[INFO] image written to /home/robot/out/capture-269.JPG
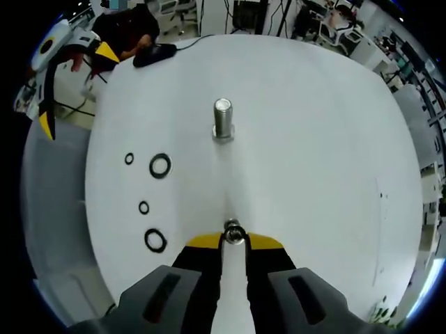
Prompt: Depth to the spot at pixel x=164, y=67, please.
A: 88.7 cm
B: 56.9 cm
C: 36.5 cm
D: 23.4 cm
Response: D: 23.4 cm

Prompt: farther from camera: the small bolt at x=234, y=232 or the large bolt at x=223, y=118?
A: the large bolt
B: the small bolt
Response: A: the large bolt

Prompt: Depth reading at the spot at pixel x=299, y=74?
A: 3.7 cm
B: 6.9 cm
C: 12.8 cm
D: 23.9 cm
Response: D: 23.9 cm

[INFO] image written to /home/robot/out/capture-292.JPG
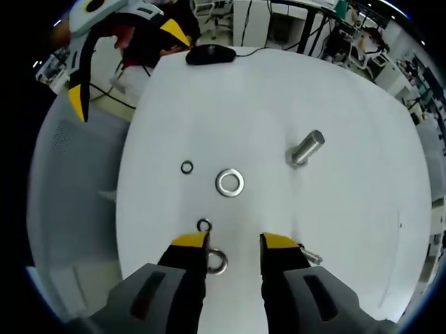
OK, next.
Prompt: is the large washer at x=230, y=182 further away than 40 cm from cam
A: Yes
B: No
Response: B: No

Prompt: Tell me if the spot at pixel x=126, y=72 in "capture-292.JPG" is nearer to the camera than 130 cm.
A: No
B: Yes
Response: B: Yes

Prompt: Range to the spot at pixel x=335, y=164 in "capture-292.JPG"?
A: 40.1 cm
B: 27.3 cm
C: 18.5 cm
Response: C: 18.5 cm

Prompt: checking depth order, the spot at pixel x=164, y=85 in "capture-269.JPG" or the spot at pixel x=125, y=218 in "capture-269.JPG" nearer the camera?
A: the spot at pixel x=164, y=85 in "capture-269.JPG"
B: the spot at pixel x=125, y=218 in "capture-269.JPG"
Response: B: the spot at pixel x=125, y=218 in "capture-269.JPG"

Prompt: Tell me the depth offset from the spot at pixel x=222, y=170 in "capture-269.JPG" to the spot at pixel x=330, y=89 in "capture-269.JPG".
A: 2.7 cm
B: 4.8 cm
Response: B: 4.8 cm

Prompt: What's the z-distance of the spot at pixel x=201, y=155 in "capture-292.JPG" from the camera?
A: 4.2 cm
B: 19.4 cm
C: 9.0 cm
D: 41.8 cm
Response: B: 19.4 cm

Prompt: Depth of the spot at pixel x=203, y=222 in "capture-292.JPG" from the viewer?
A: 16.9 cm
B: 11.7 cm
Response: A: 16.9 cm

